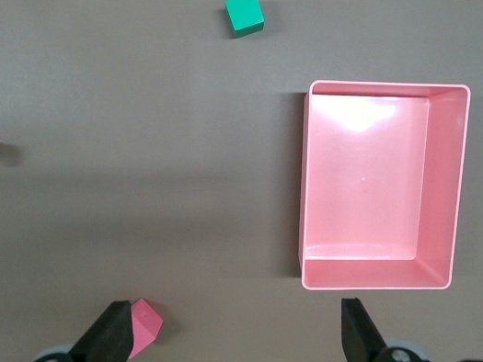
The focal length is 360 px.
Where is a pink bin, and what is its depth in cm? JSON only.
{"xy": [378, 276], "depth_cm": 59.7}
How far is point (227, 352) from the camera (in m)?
0.677
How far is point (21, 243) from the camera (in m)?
0.631
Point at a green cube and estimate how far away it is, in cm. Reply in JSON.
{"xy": [244, 13], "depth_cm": 54.3}
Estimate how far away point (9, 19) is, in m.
0.576
